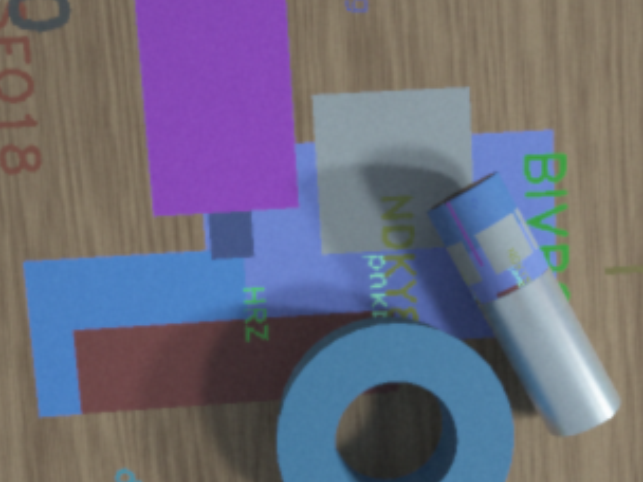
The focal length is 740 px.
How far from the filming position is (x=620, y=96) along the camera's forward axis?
0.208 meters

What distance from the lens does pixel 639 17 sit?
20.9 centimetres

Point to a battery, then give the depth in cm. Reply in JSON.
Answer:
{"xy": [525, 307], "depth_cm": 18.5}

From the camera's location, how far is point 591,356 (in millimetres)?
188

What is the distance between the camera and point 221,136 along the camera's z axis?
0.667ft

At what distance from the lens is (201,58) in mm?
203

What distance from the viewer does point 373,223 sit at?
205mm
